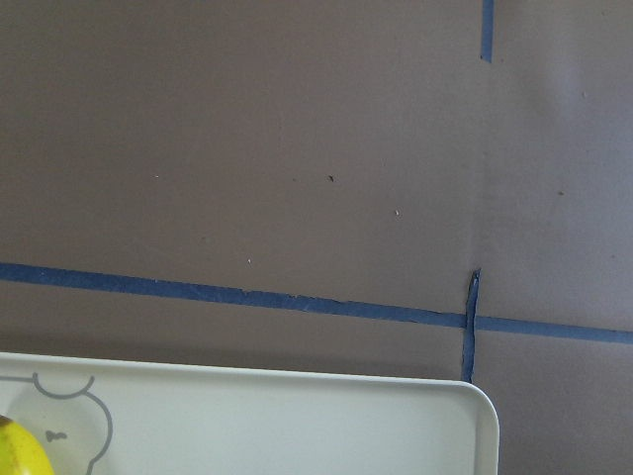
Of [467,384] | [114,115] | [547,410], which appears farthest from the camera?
[547,410]

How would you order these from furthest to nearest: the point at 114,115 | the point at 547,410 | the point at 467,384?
the point at 547,410 > the point at 467,384 > the point at 114,115

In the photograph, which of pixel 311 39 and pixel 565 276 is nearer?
pixel 311 39

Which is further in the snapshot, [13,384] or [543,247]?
[543,247]

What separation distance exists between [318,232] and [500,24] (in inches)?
9.23

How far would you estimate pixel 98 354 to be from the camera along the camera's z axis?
0.868 feet

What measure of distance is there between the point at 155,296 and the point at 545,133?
12.75 inches

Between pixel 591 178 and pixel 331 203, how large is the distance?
0.232 meters

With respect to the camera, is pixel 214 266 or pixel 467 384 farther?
pixel 467 384

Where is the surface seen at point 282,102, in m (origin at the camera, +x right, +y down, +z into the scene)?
(-0.024, -0.094, 0.314)

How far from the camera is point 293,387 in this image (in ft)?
0.963

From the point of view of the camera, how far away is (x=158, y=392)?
0.270 metres

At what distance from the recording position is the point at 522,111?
371mm

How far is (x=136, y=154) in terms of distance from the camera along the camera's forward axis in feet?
0.929

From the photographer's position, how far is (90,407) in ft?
0.849

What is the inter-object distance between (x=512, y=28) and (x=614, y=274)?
0.724 ft

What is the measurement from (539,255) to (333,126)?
0.628 ft

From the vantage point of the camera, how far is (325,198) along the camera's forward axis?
1.035 ft

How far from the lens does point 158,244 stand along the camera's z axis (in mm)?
281

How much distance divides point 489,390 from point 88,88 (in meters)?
0.338

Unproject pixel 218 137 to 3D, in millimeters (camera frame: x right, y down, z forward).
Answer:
(-64, -67, 299)

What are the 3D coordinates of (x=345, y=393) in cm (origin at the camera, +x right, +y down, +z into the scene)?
(1.9, 10.1, 30.3)

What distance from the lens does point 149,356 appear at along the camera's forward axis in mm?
273
